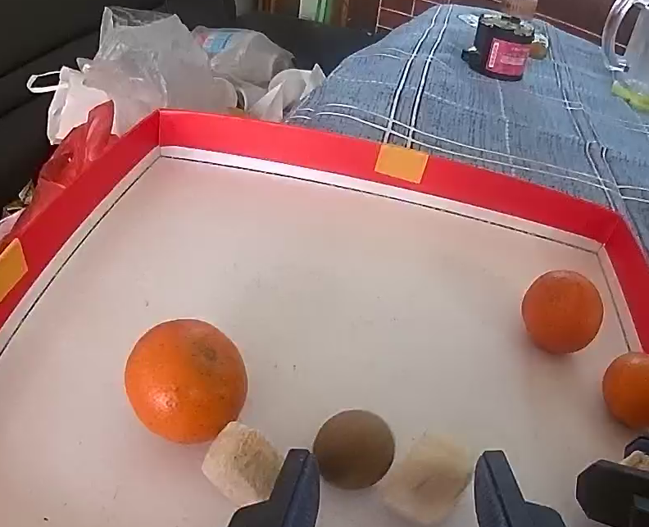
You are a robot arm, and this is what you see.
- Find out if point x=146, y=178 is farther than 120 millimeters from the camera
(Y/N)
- Y.
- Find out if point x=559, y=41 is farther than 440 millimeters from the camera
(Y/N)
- Y.
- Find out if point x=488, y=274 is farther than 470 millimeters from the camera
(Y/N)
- N.
